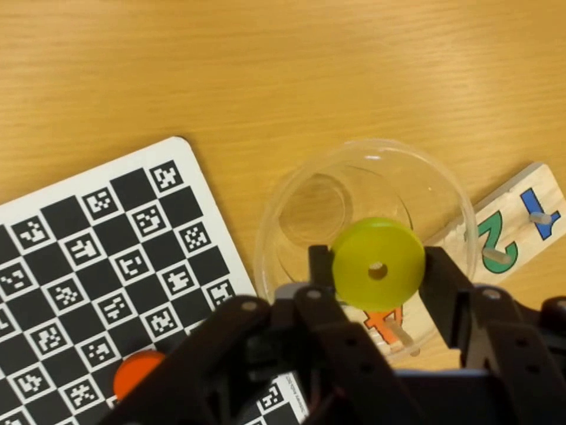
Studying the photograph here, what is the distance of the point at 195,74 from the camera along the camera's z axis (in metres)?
0.256

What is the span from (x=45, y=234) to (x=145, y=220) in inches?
2.14

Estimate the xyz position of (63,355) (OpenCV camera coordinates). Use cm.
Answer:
(-12.9, 8.4, 25.9)

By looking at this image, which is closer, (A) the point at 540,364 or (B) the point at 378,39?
(A) the point at 540,364

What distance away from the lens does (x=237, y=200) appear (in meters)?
0.272

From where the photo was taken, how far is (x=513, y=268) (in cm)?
29.6

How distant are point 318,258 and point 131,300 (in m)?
0.154

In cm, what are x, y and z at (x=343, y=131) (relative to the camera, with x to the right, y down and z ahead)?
(3.8, -5.1, 27.3)

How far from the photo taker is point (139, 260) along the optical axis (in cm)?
26.0

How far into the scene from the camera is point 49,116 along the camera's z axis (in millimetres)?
250

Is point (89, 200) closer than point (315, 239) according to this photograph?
Yes

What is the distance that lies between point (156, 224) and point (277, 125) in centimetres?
9.4

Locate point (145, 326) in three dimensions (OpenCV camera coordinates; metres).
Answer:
(-0.084, 0.069, 0.266)

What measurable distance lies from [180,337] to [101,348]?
0.149ft

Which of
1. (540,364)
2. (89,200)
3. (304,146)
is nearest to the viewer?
(540,364)

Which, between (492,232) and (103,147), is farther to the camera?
(492,232)

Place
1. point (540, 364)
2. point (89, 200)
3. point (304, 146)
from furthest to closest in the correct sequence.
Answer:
point (304, 146), point (89, 200), point (540, 364)

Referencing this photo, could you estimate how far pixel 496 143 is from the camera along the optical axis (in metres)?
0.288

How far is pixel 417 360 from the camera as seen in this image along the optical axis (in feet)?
1.020

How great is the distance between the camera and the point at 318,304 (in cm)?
12.0

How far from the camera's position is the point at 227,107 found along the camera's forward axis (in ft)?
0.858

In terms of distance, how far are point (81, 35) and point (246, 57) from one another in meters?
0.091

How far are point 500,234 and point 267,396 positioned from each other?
0.192 meters
